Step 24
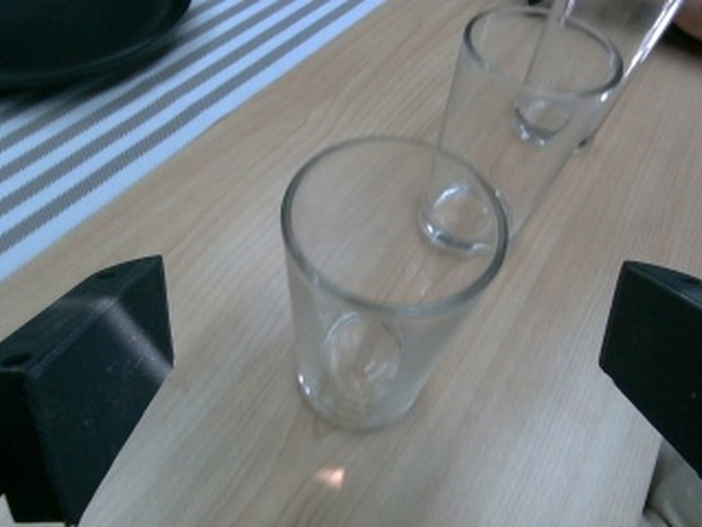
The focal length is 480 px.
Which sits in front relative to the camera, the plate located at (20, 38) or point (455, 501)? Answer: Point (455, 501)
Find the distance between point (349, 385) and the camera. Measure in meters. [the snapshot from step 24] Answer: 0.168 m
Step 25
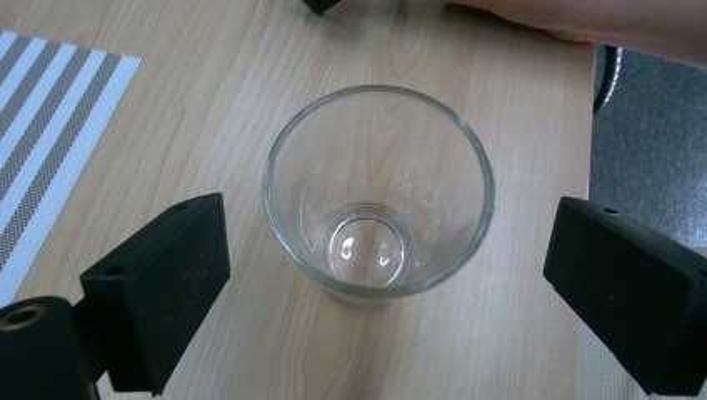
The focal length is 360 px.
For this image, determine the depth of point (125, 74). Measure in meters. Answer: 0.242 m
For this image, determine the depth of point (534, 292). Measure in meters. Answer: 0.196 m
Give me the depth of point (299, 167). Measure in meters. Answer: 0.123 m
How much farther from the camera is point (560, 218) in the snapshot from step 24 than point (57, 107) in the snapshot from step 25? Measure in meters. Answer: 0.052 m
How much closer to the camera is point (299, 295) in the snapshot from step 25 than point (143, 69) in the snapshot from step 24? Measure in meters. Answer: 0.144 m
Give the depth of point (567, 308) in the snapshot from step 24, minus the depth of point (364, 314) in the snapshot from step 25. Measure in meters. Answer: 0.057 m
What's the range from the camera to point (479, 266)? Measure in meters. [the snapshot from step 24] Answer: 0.144 m
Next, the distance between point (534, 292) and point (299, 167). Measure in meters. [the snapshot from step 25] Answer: 0.150 m
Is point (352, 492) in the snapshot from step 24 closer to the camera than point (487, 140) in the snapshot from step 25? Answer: Yes
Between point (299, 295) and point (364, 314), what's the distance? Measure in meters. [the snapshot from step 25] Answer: 0.036 m
